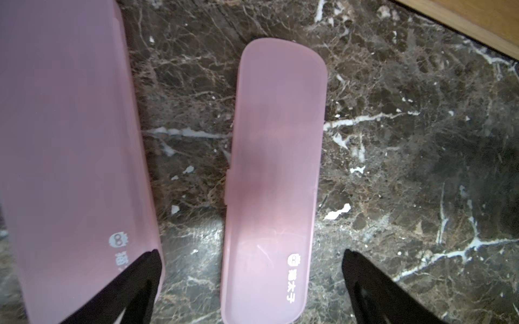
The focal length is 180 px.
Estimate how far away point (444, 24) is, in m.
0.200
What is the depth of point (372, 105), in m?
0.183
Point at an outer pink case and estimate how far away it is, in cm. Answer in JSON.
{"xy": [272, 173], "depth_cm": 15.8}
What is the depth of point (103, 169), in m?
0.126
